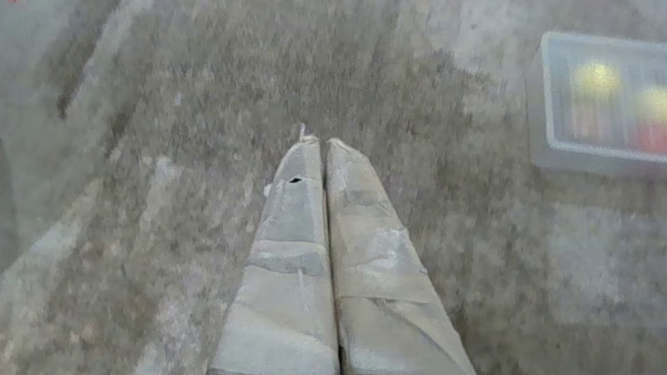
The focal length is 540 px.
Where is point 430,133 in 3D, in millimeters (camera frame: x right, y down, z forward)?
(136, -78, 799)

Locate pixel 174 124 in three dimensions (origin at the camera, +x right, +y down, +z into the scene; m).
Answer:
(-0.232, -0.092, 0.761)

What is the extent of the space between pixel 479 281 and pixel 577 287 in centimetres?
12.6

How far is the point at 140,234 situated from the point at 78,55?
1.032ft

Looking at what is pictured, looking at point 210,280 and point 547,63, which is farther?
point 547,63

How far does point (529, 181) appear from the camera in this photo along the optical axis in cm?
78.5

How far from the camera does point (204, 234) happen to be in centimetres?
70.3

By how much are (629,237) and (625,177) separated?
0.09m

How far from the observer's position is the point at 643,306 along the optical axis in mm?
732

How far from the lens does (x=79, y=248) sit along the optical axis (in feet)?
2.22

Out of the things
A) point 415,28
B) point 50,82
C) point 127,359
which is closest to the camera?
point 127,359

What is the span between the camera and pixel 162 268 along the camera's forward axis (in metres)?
0.68

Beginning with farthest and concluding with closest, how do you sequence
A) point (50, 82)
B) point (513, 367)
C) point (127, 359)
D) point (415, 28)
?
point (415, 28) > point (50, 82) > point (513, 367) > point (127, 359)

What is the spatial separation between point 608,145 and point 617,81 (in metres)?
0.10

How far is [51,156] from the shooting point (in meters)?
0.72

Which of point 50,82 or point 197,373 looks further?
point 50,82

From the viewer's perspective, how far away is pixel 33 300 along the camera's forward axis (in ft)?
2.12

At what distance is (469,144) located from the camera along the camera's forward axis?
0.80 meters

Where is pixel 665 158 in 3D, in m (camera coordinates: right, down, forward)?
(0.423, -0.038, 0.746)

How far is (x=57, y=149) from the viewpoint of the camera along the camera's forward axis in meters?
0.73

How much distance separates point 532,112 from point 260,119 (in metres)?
0.39

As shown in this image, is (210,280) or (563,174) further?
(563,174)

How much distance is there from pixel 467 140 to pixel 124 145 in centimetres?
49.2
